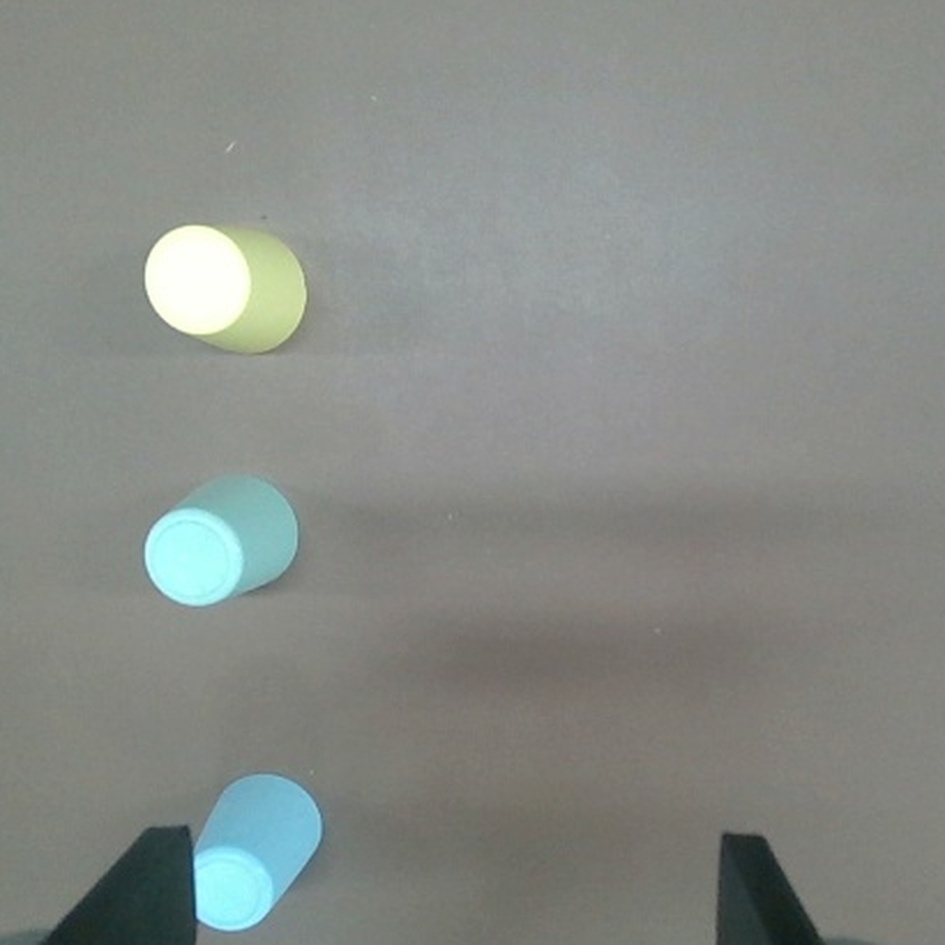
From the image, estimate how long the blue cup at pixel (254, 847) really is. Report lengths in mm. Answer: Roughly 107 mm
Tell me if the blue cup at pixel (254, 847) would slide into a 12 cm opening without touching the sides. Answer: Yep
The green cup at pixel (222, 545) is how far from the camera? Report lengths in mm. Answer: Roughly 482 mm
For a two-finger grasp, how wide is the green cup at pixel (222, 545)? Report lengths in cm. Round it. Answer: Roughly 6 cm
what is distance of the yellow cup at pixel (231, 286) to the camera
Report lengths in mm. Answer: Roughly 472 mm
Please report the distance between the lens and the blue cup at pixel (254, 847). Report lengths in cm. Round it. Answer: Roughly 53 cm
